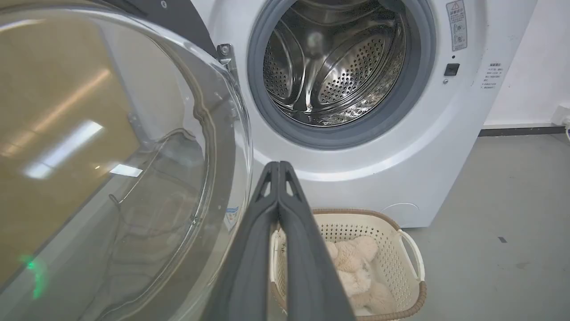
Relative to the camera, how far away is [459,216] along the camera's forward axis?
2.252ft

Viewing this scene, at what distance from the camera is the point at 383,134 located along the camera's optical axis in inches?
18.66

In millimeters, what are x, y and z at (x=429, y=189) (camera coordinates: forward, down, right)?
(542, 84, 370)

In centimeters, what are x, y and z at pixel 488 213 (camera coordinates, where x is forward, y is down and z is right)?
(68.7, 19.0, 67.8)

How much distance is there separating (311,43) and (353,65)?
0.163 metres

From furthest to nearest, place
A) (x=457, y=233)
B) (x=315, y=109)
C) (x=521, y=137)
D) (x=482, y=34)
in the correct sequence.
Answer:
(x=521, y=137)
(x=315, y=109)
(x=457, y=233)
(x=482, y=34)

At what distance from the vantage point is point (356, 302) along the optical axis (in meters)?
0.453

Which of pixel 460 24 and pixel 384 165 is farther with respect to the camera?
pixel 384 165

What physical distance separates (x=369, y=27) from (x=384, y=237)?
622 millimetres

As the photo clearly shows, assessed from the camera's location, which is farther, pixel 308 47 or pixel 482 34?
pixel 308 47

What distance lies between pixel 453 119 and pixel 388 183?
194 mm

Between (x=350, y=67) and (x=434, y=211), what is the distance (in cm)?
52.5

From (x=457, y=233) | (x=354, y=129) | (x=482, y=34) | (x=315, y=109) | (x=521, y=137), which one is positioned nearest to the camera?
(x=482, y=34)

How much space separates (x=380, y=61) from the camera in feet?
2.262

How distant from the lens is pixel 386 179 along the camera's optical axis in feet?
1.720

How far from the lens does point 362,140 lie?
0.484 meters

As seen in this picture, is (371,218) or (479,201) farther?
(479,201)

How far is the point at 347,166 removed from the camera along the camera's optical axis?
0.522m

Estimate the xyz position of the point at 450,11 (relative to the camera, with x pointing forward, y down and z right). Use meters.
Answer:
(0.335, -0.235, 0.272)

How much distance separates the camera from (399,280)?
0.471 meters

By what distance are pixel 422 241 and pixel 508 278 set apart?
0.701 ft

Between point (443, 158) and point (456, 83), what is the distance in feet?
0.555

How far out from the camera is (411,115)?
1.468ft
